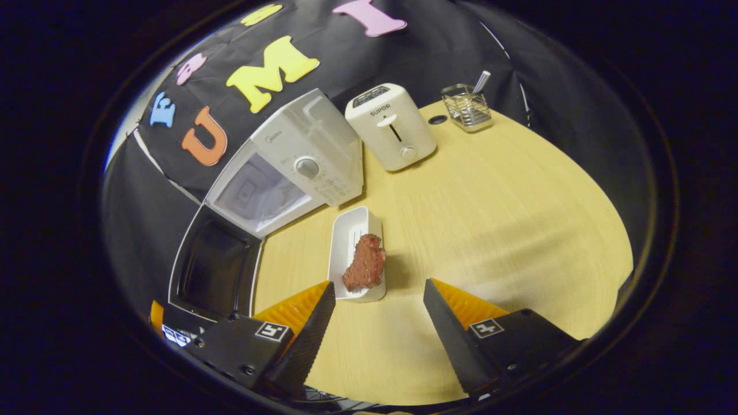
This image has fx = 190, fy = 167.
Say how much deeper the point at column 467, row 120 sits than the point at column 272, row 140. [cm] Just the number. 4.6
Looking at this photo, what's the depth of the point at column 508, row 152? [cm] Just the number. 23.3
Is the point at column 346, row 146 less than 20 centimeters from the camera? Write 1 for yes and 0 for no. 0
What distance separates the point at column 245, row 108 from the camera? [cm] Just the number. 51.6
